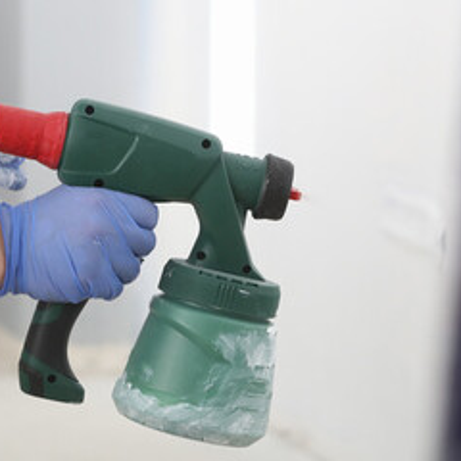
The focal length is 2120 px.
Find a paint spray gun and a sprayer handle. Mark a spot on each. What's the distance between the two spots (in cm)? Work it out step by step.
Paint spray gun: pixel (198, 289), depth ≈ 152.5 cm
Sprayer handle: pixel (50, 354), depth ≈ 158.6 cm
Difference across the image ≈ 11.6 cm
Depth difference = 158.6 - 152.5 = 6.1 cm
Straight-line distance = √(difference across the image² + depth difference²) = √(11.6² + 6.1²) = 13.1 cm
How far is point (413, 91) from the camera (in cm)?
194.0
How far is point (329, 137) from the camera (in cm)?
211.2
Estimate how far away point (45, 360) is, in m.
1.584
